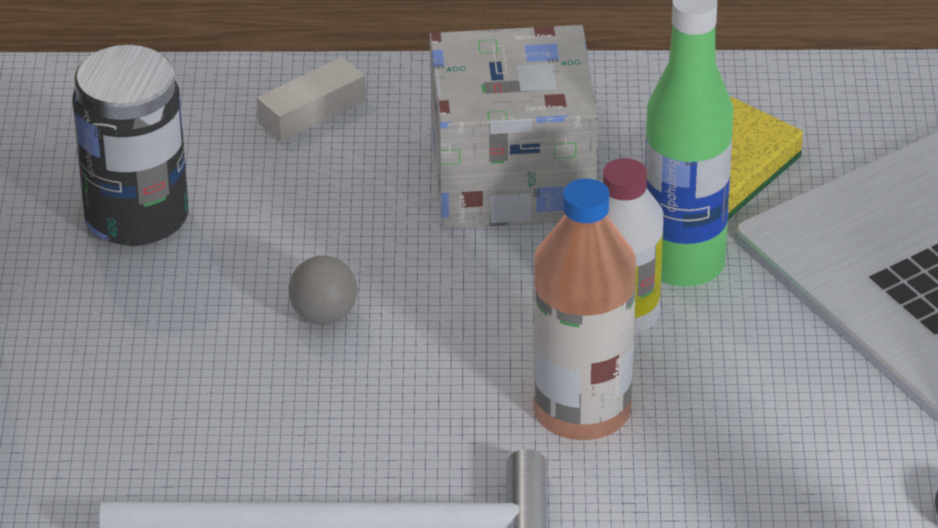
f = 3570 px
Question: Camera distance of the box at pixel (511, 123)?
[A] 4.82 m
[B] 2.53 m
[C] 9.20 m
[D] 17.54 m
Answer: B

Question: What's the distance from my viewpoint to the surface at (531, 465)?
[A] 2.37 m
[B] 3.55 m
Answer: A

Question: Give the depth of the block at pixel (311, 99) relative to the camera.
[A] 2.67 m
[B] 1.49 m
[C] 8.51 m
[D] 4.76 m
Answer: A

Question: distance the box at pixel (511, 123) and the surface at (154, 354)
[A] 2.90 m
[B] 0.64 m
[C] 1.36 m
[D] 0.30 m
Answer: D

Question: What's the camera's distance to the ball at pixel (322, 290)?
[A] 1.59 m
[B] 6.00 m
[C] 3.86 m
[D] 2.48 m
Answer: D

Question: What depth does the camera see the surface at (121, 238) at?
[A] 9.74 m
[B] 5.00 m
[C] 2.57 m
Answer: C

